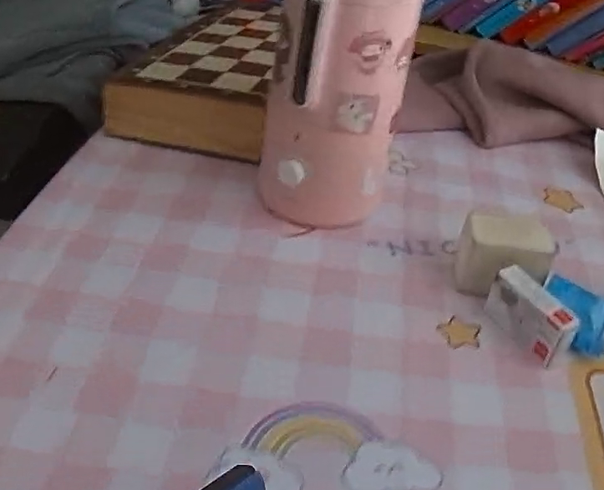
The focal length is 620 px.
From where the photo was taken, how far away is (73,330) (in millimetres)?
322

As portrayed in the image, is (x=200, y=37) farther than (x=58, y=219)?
Yes

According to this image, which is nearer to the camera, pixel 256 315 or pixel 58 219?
pixel 256 315

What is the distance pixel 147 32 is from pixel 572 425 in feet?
1.530

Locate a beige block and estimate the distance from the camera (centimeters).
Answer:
(505, 250), 34.9 centimeters

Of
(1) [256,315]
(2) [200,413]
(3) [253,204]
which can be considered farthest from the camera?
(3) [253,204]

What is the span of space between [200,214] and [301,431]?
18.0cm

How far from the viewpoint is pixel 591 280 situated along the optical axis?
1.296ft

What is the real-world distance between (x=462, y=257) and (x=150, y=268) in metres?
0.185

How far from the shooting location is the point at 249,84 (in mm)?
462

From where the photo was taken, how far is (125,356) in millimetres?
310

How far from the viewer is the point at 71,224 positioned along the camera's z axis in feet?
1.290

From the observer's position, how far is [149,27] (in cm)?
53.6

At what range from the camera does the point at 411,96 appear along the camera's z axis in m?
0.564

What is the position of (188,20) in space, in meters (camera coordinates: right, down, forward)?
(-0.121, -0.224, 0.594)

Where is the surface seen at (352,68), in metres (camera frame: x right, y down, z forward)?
(0.025, -0.100, 0.344)

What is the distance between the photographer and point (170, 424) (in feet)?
0.914

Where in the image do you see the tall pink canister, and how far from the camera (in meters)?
[344, 98], 0.355 meters

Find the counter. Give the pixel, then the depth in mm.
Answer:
(123, 281), 355 mm

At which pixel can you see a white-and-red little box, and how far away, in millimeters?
[532,315], 325 millimeters

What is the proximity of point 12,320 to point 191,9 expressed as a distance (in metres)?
0.508

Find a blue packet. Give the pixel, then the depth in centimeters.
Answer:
(580, 315), 33.3 centimeters
